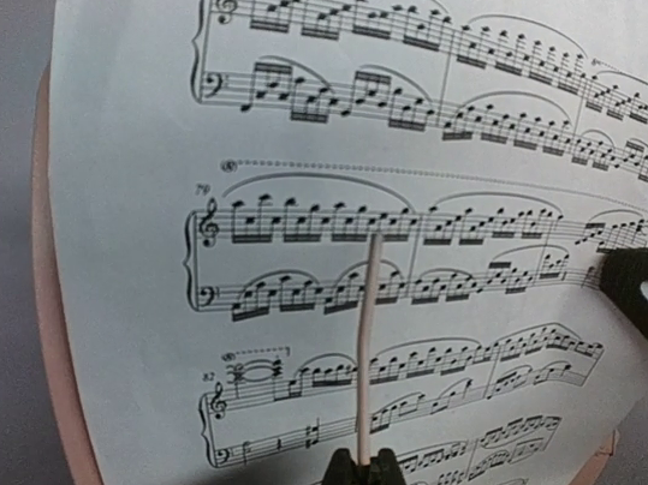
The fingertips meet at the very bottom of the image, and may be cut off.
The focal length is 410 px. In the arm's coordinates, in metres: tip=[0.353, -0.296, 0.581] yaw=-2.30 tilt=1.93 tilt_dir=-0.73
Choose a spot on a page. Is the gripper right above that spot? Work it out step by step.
Page: at (445, 187)
Going straight down, the gripper lands at: (363, 468)
Gap right in the picture ~ 0.021 m
Gap up in the picture ~ 0.005 m
Picture right, in the arm's axes = (cos(yaw), sin(yaw)) = (cos(-2.30), sin(-2.30)) = (-0.666, -0.746)
Picture up, in the arm's axes = (-sin(yaw), cos(yaw)) = (0.746, -0.666)
Move = gap right * picture right + gap up * picture up = 0.021 * (-0.666, -0.746) + 0.005 * (0.746, -0.666) = (-0.010, -0.019) m
New position = tip + move = (0.353, -0.296) + (-0.010, -0.019) = (0.343, -0.315) m
Distance to move = sqrt((-0.010)**2 + (-0.019)**2) = 0.021 m
Lined up (within 0.02 m)? 0.021 >= 0.02, so no
